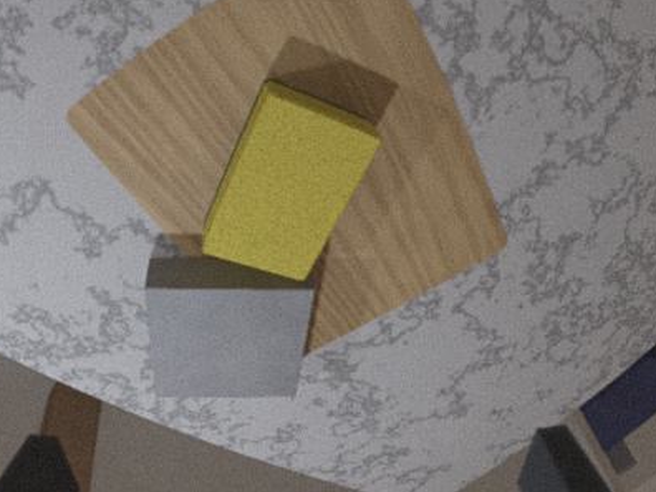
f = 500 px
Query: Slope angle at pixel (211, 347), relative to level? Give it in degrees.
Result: 0
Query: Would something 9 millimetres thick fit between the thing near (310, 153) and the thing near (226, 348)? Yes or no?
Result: No
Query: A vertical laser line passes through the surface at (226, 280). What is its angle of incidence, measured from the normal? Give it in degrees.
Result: 88
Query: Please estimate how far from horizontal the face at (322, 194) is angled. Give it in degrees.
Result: 0
